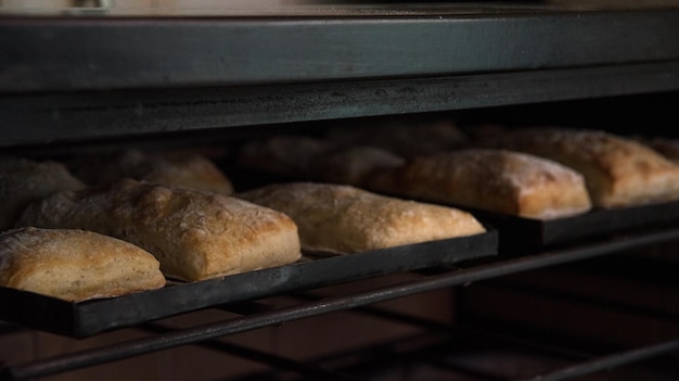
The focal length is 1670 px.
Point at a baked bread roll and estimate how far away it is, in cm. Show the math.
Location: (177, 227)
Opposite edges: (27, 207), (298, 246)
Size in the image = √((298 - 27)² + (246 - 207)²) = 274 px
Physical size ≈ 19.0 cm
Depth = focal length · physical size / size in the image = 1670 · 19.0 / 274 = 115.8 cm
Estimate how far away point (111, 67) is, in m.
0.92
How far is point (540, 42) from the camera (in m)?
1.15
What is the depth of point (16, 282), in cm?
103.0
